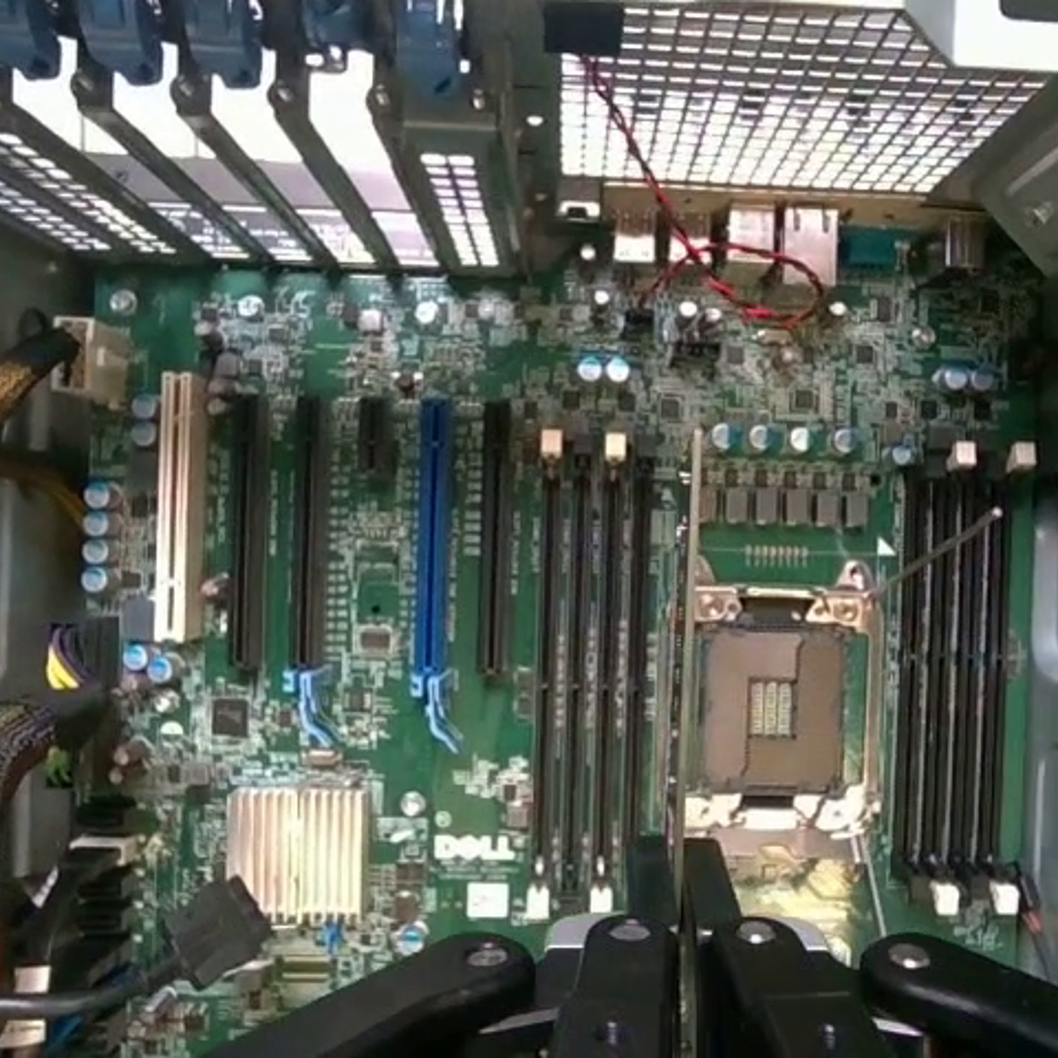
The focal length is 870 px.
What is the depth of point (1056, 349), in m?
0.283
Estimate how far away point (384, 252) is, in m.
0.272
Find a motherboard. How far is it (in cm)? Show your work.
Position in the image: (497, 583)
Endpoints: (124, 665), (1029, 616)
Size in the image = √((1029 − 124)² + (665 − 616)²) = 906 px
Real size ≈ 30.6 cm
Depth = focal length × real size ÷ size in the image = 870 × 30.6 ÷ 906 = 29.4 cm
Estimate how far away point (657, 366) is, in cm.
29.7
